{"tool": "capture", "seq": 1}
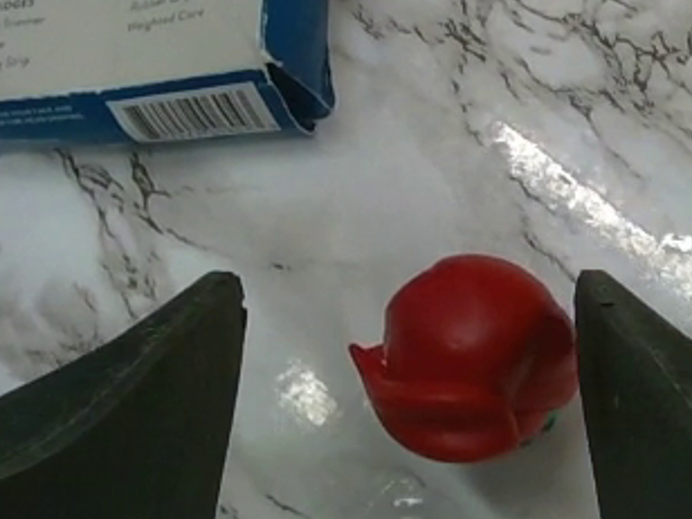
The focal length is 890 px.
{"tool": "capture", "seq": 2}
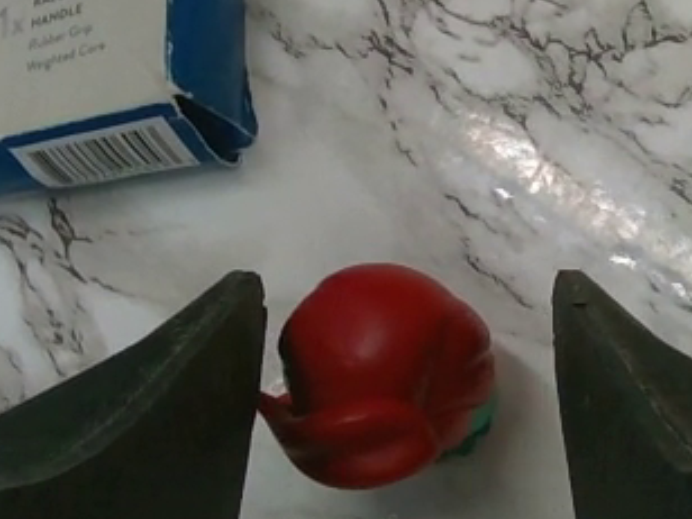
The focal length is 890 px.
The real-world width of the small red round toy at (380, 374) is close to 0.036 metres.
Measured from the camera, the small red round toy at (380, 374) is 0.128 metres away.
